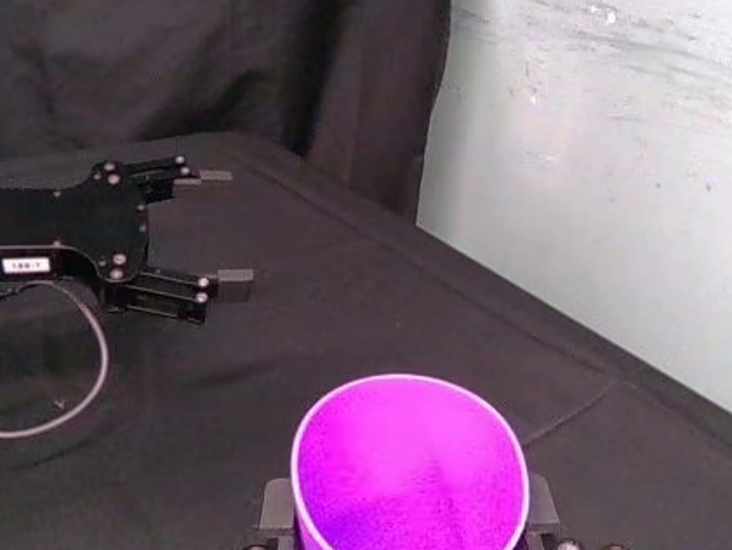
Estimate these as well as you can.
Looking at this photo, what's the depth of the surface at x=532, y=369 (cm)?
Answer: around 47.5 cm
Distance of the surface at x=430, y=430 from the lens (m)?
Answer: around 0.187 m
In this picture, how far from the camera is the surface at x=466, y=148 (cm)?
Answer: around 96.2 cm
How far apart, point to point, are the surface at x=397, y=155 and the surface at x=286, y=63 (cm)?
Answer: around 17.5 cm
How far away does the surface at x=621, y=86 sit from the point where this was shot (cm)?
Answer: around 74.6 cm
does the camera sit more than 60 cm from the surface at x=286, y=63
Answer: yep
